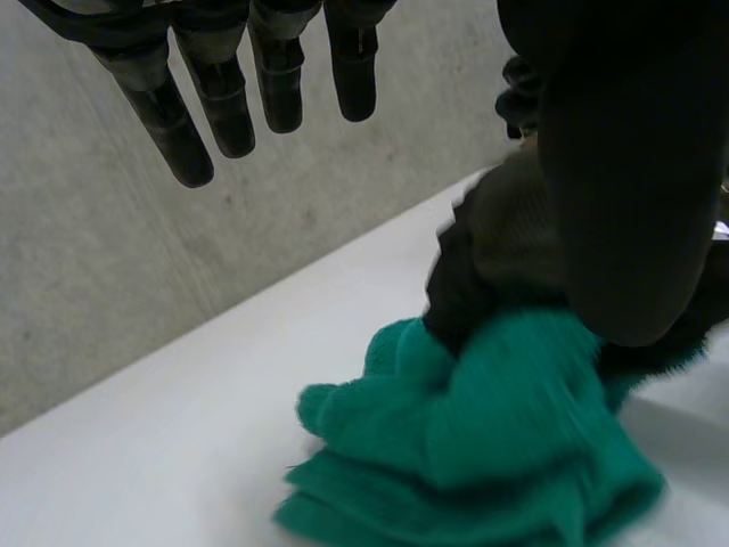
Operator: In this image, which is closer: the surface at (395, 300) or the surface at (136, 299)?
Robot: Measured from the camera, the closer of the surface at (395, 300) and the surface at (136, 299) is the surface at (395, 300).
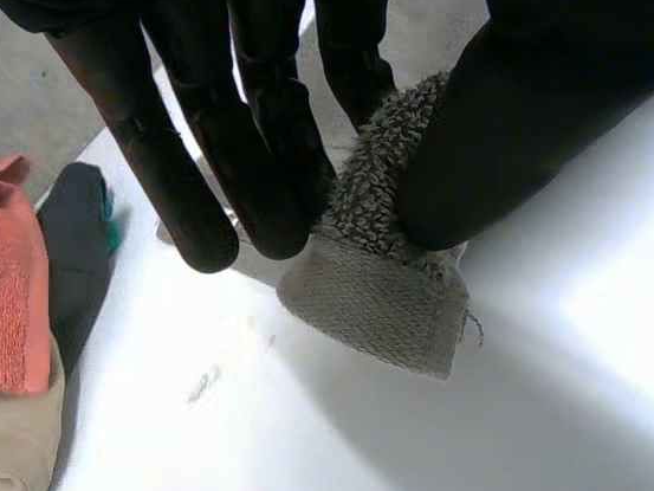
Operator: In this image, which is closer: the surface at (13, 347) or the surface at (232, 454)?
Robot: Measured from the camera, the closer of the surface at (13, 347) and the surface at (232, 454) is the surface at (232, 454).
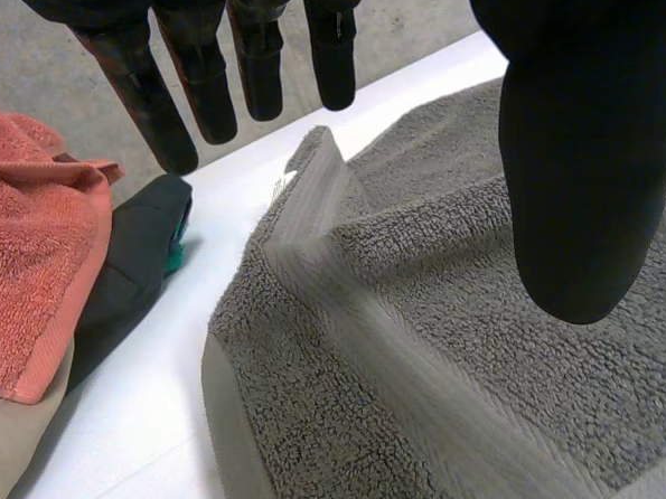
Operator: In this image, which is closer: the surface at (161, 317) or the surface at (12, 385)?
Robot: Measured from the camera, the closer of the surface at (161, 317) and the surface at (12, 385) is the surface at (12, 385).
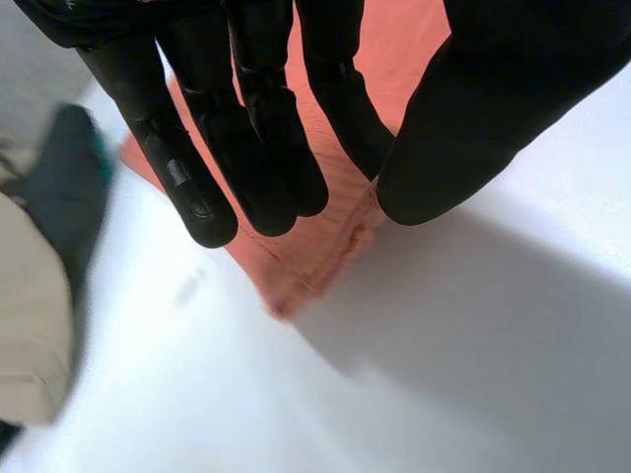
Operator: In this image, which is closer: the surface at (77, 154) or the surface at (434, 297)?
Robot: Measured from the camera, the closer of the surface at (77, 154) and the surface at (434, 297) is the surface at (434, 297).
